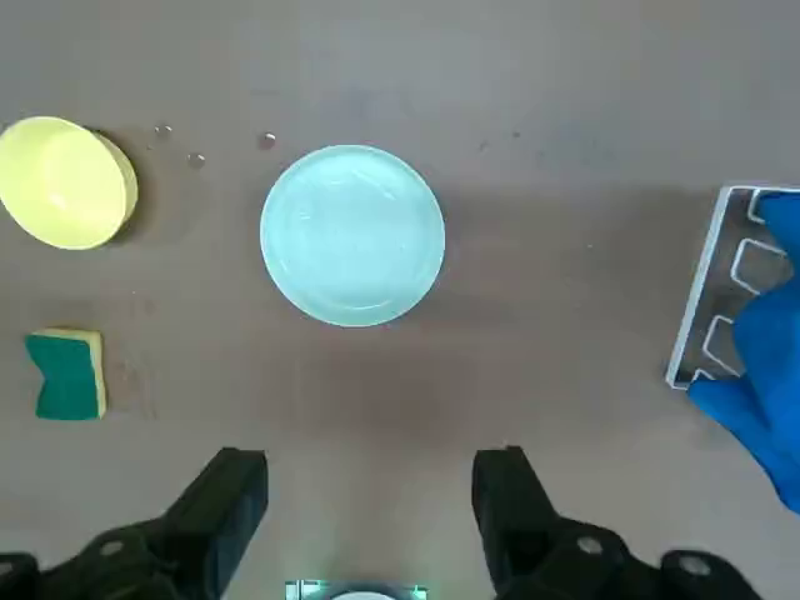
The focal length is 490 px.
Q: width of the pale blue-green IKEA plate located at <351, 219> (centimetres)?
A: 18.4
